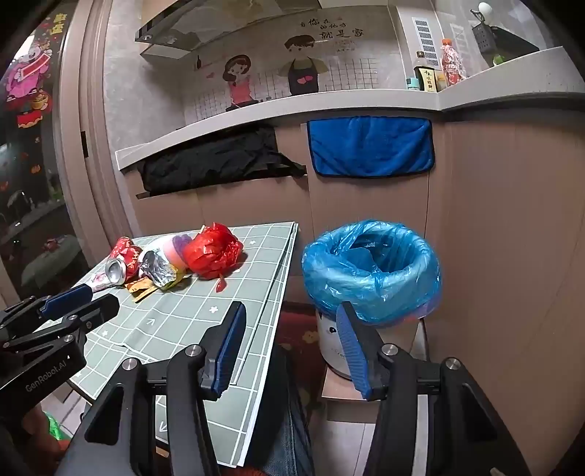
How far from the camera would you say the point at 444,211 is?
0.542 meters

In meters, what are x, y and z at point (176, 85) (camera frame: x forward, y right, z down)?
(1.070, -0.776, -1.099)

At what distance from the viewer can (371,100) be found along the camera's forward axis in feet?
1.535

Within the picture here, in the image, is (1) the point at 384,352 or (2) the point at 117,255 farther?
(2) the point at 117,255

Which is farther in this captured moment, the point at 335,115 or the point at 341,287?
the point at 335,115

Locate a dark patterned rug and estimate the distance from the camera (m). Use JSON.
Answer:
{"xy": [300, 337], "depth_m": 0.865}

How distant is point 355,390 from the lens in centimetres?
42.2

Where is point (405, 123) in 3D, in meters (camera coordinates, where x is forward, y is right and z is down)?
(0.480, 0.306, -0.333)

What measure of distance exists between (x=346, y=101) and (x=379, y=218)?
1.164ft

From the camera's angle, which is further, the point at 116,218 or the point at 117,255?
the point at 116,218

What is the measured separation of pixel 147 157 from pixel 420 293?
105.7cm

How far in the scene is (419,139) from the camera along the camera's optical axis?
0.483m

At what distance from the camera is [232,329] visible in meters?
0.090

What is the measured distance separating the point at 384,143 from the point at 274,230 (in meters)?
0.380

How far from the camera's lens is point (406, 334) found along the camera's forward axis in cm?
36.1

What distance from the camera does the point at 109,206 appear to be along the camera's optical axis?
0.835m

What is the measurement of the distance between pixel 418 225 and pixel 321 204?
1.023 ft

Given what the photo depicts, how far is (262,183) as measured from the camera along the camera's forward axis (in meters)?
0.701
